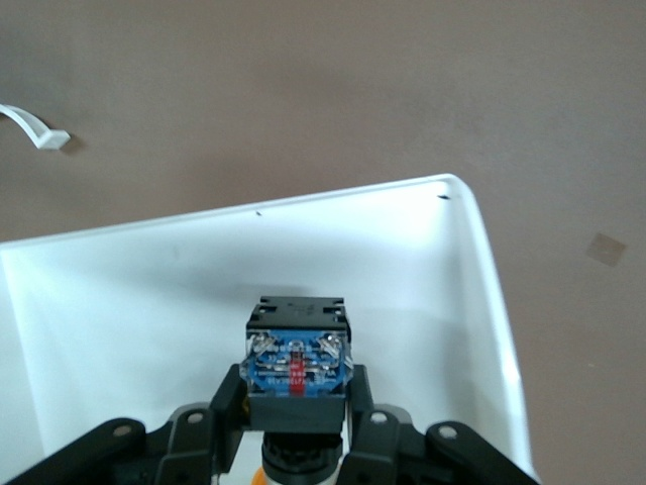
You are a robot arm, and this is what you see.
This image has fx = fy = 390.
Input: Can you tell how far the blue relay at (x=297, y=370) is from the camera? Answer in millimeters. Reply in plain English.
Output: From the lens, the blue relay at (x=297, y=370) is about 131 millimeters away.
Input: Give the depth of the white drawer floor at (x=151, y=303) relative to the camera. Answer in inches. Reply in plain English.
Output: The camera sees the white drawer floor at (x=151, y=303) at a depth of 8.7 inches.
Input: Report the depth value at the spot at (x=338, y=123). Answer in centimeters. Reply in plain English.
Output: In camera coordinates, the spot at (x=338, y=123) has a depth of 39.3 centimeters.
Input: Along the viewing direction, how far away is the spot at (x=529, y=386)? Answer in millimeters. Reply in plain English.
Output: The spot at (x=529, y=386) lies at roughly 396 millimeters from the camera.
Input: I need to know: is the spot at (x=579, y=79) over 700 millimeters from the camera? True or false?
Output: False.
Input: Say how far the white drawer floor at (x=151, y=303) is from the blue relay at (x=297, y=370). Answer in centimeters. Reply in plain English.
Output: The straight-line distance between the white drawer floor at (x=151, y=303) and the blue relay at (x=297, y=370) is 12.6 centimeters.
